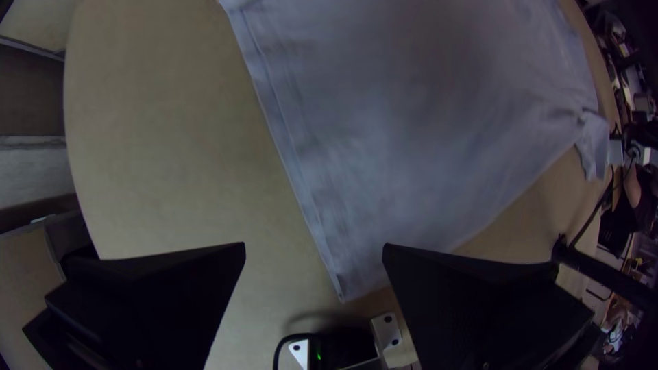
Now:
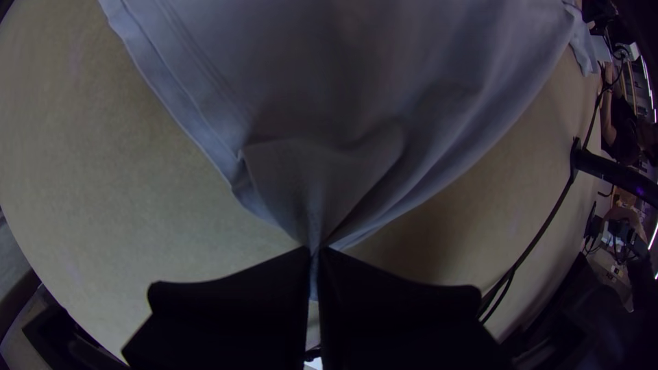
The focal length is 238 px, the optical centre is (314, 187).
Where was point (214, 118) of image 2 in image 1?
[303, 157]
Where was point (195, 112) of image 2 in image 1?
[293, 149]
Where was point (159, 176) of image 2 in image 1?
[252, 177]
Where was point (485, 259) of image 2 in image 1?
hidden
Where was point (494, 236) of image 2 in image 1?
hidden
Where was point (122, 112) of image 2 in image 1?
[239, 125]
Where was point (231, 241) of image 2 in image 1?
[284, 234]
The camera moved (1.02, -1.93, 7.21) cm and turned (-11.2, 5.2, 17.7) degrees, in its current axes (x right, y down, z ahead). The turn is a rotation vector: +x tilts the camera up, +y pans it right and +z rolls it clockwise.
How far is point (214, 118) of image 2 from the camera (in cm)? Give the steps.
Match in image 1: (303, 157)
Lens distortion: too large to triangulate
Depth by eye ≈ 9.8 cm
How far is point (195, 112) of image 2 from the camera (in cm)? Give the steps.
Match in image 1: (293, 149)
Lens distortion: too large to triangulate
Depth by eye ≈ 9.7 cm
